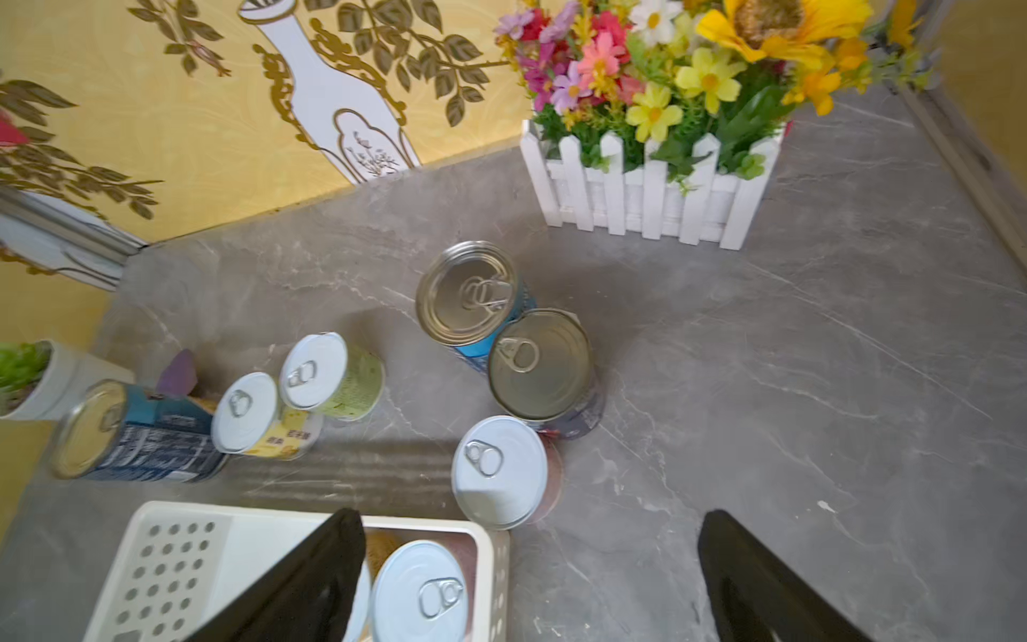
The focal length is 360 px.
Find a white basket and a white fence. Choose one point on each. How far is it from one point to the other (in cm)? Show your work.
White basket: pixel (194, 551), depth ≈ 35.2 cm
White fence: pixel (633, 201), depth ≈ 35.5 cm
Difference in the image plane ≈ 53.5 cm
Depth difference = 35.5 - 35.2 = 0.3 cm
Distance = √(difference in the image plane² + depth difference²) = √(53.5² + 0.3²) = 53.5 cm
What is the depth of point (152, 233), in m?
0.64
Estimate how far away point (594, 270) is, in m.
0.39
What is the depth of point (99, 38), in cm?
39.0
